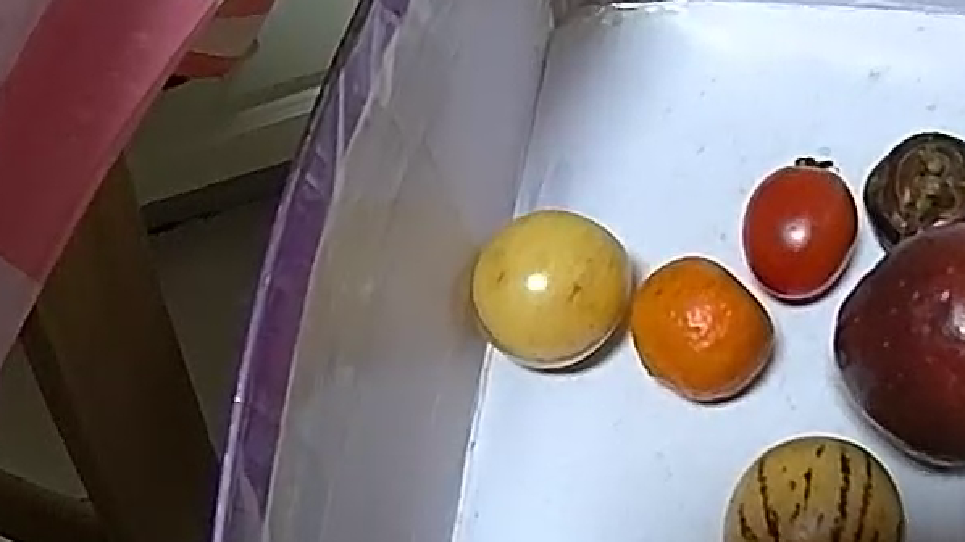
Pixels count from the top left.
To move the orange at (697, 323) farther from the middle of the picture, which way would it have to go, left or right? Right
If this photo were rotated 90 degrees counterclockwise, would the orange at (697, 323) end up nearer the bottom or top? Top
